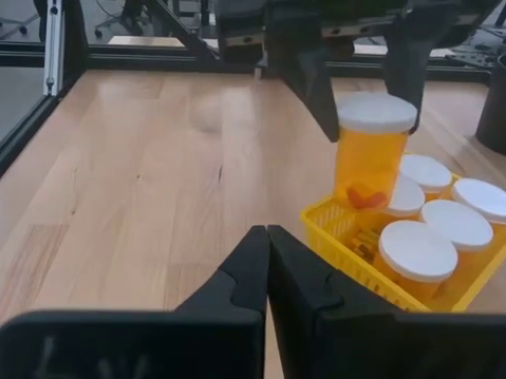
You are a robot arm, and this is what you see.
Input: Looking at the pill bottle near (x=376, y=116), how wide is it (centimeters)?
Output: 3.9 cm
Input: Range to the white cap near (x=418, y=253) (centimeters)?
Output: 21.6 cm
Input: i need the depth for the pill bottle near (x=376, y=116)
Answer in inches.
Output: 8.1 in
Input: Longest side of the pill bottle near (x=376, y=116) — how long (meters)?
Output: 0.079 m
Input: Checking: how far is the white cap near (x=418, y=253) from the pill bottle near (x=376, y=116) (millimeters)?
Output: 91 mm
